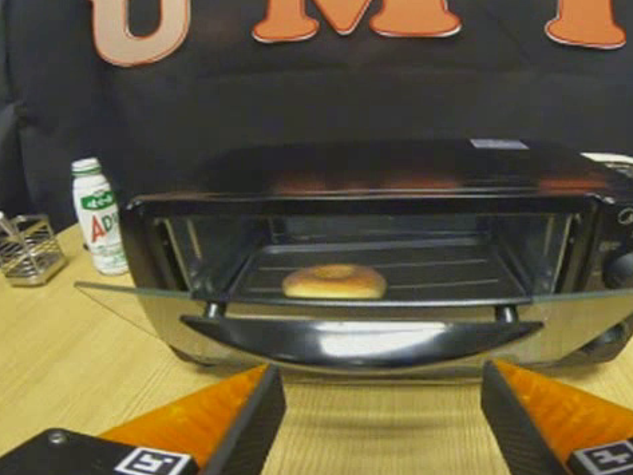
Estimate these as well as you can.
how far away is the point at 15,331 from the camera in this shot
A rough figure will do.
around 43 cm
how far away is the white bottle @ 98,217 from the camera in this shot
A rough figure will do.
around 55 cm
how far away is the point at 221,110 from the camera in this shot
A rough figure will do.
around 81 cm
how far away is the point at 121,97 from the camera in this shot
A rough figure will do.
around 83 cm
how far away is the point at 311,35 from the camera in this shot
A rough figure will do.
around 70 cm
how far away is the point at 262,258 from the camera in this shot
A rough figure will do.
around 45 cm
